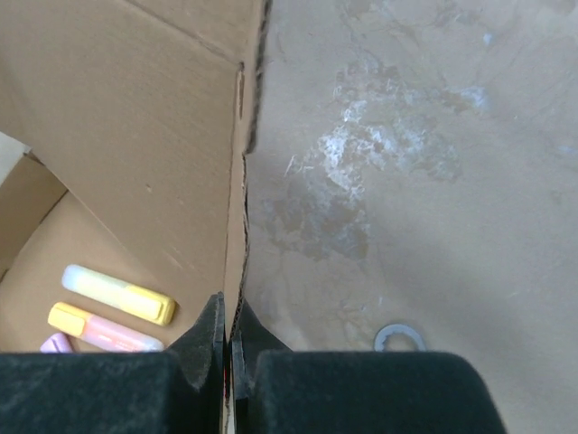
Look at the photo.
- Sideways, where's the yellow highlighter compared to the fingertips?
- Left: 2.8 inches
- Along the line the hand is pointing, how far ahead of the fingertips does the yellow highlighter lie?
- Approx. 3.4 inches
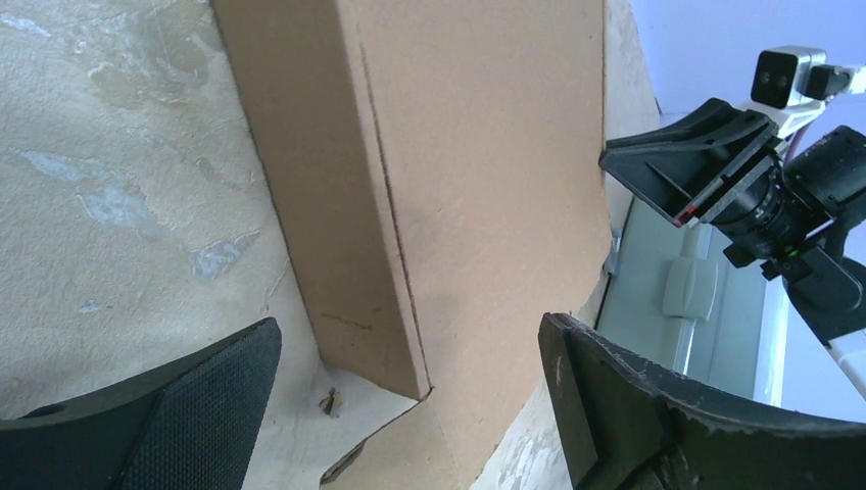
- Along the line the hand is pointing, how far ahead of the fingertips does the box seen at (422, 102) lie?
- Approx. 2.3 inches
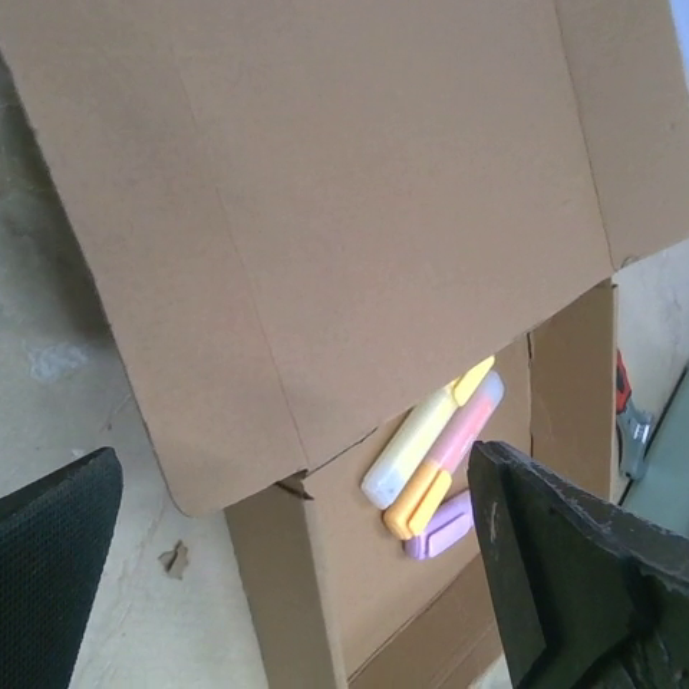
- Along the line the hand is pointing, how far ahead of the fingertips does the translucent orange plastic highlighter seen at (427, 488) lie?
- Approx. 3.7 inches
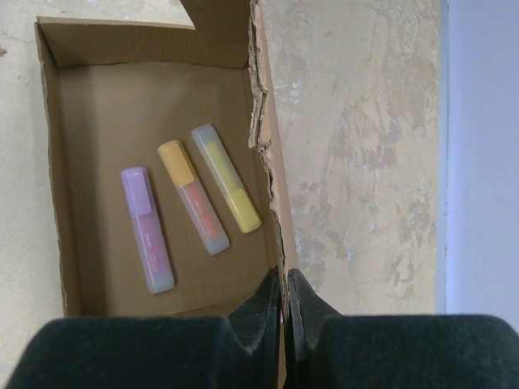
- Along the line the hand is pointing, how far ahead of the fingertips does the yellow highlighter seen at (205, 135) lie?
- Approx. 8.4 inches
